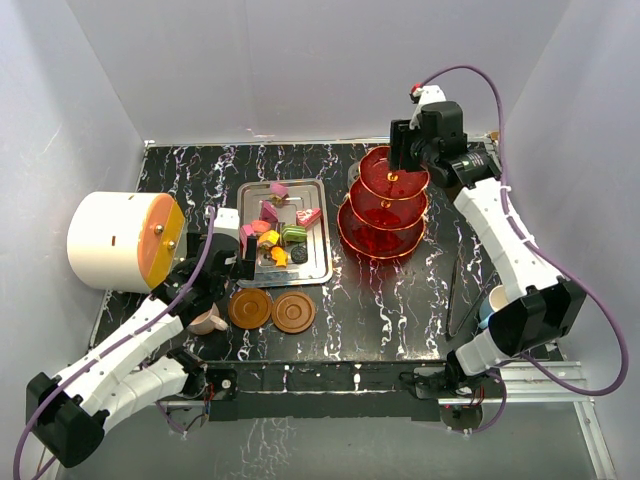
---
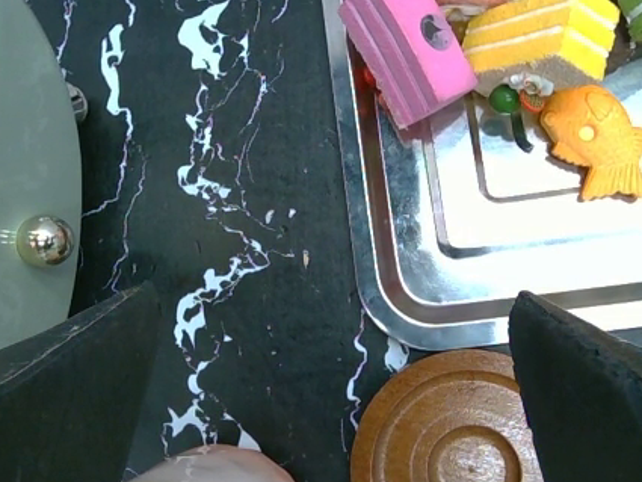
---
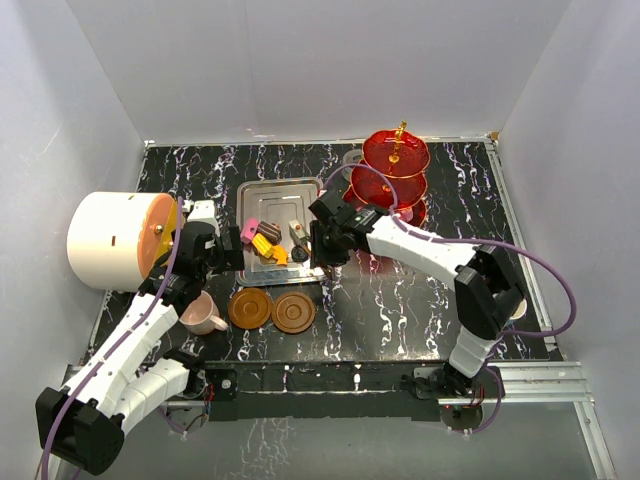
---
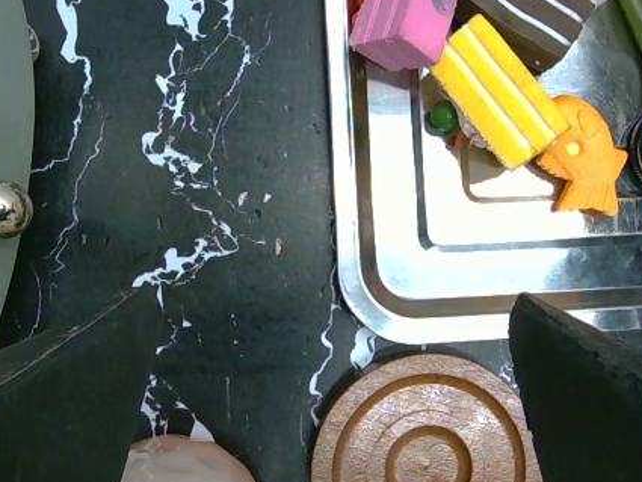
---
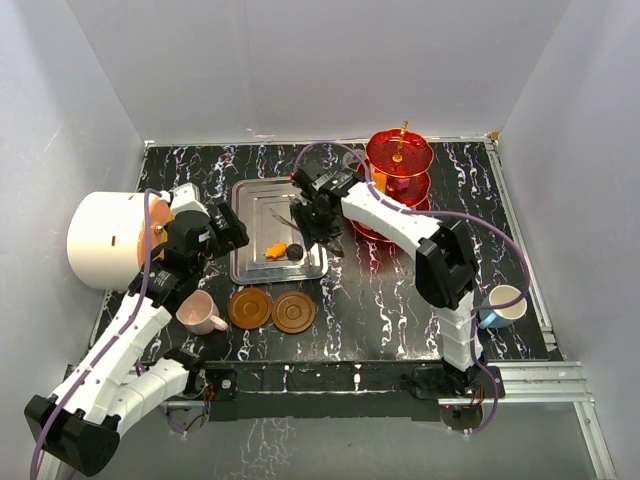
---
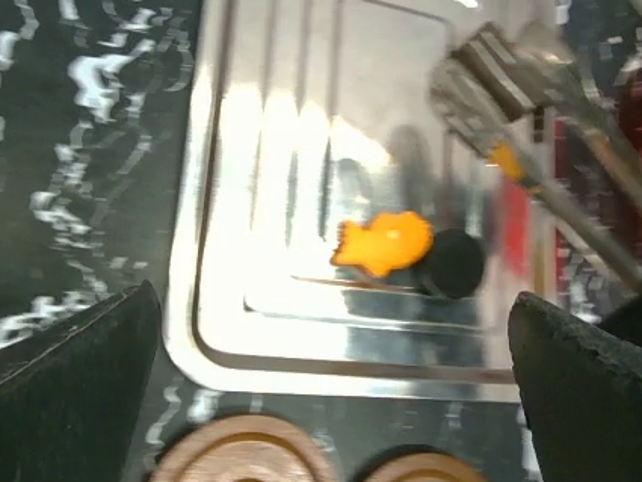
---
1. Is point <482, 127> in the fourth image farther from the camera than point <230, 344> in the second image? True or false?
false
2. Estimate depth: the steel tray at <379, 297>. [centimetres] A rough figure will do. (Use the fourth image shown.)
28 cm
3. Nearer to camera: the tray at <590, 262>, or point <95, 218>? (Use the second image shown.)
the tray at <590, 262>
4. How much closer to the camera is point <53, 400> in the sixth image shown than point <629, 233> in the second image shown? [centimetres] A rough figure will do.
17 cm
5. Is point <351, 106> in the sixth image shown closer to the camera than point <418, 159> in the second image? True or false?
false
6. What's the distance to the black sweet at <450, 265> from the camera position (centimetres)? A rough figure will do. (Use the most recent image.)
38 cm
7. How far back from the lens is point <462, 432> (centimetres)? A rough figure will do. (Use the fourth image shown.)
28 cm
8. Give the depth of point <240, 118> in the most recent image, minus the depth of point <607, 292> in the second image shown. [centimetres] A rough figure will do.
9 cm
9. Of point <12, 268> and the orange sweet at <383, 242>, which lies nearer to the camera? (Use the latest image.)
point <12, 268>
